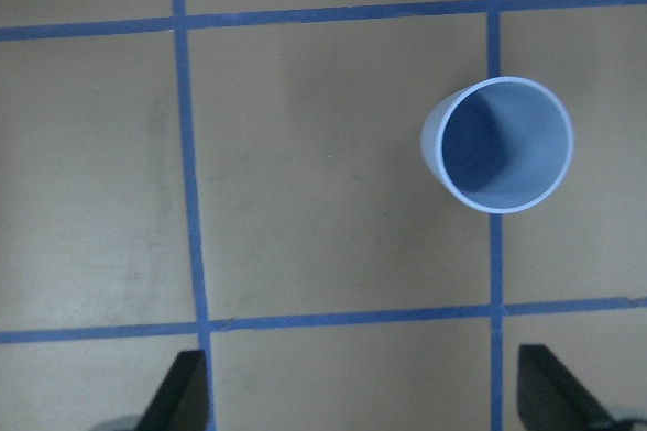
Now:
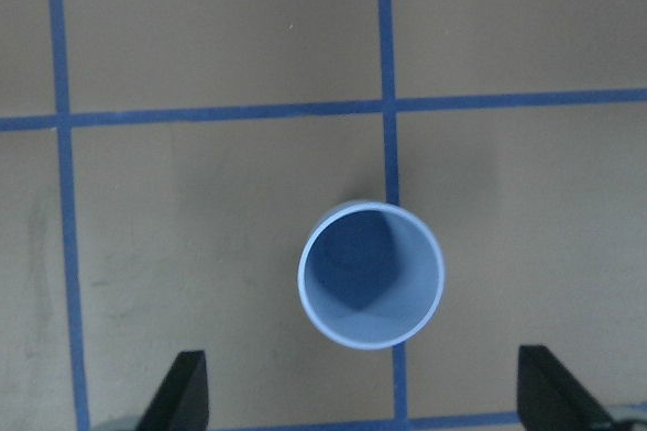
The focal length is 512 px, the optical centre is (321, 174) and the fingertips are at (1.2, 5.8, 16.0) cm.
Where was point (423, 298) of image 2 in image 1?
[545, 170]
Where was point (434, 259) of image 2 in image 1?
[563, 130]
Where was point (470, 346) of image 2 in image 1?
[565, 234]
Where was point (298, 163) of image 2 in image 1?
[404, 61]
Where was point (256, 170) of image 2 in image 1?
[364, 69]
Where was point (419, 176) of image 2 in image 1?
[521, 73]
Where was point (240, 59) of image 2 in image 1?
out of view
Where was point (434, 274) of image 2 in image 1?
[561, 144]
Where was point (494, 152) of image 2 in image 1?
[596, 49]
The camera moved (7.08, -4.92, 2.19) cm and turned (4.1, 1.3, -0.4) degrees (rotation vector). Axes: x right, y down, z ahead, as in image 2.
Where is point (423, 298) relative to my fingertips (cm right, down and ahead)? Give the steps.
In image 1: (545, 170)
Lens distortion: small
With the camera's turn undone = (545, 170) rotated by (-4.1, -1.3, 0.4) degrees = (532, 208)
Shift in x = 532 - 423 = 109 px
Pixels from centre = 532 - 321 = 211 px
Depth = (focal length × move right - pixels from centre × move ahead) / shift = (512 × 7.08 - 211 × 2.19) / 109 = (3624.96 - 462.09) / 109 = 3162.87 / 109 = 29.0 cm
Right of the camera = (x - centre x) × depth / focal length = (423 - 321) × 29.0 / 512 = 5.8 cm
Down from the camera = (y - centre y) × depth / focal length = (298 - 174) × 29.0 / 512 = 7.0 cm
From the fingertips = (right, down, depth) - fingertips = (5.8, 7.0, 29.0) - (1.2, 5.8, 16.0) = (4.6, 1.2, 13.0) cm
Between the fingers? no
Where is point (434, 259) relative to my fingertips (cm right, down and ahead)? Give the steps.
In image 1: (563, 130)
Lens distortion: small
With the camera's turn undone = (563, 130) rotated by (-4.1, -1.3, 0.4) degrees = (548, 169)
Shift in x = 548 - 434 = 114 px
Pixels from centre = 548 - 321 = 227 px
Depth = (focal length × move right - pixels from centre × move ahead) / shift = (512 × 7.08 - 227 × 2.19) / 114 = (3624.96 - 497.13) / 114 = 3127.83 / 114 = 27.4 cm
Right of the camera = (x - centre x) × depth / focal length = (434 - 321) × 27.4 / 512 = 6.0 cm
Down from the camera = (y - centre y) × depth / focal length = (259 - 174) × 27.4 / 512 = 4.5 cm
From the fingertips = (right, down, depth) - fingertips = (6.0, 4.5, 27.4) - (1.2, 5.8, 16.0) = (4.8, -1.3, 11.4) cm
Between the fingers? no
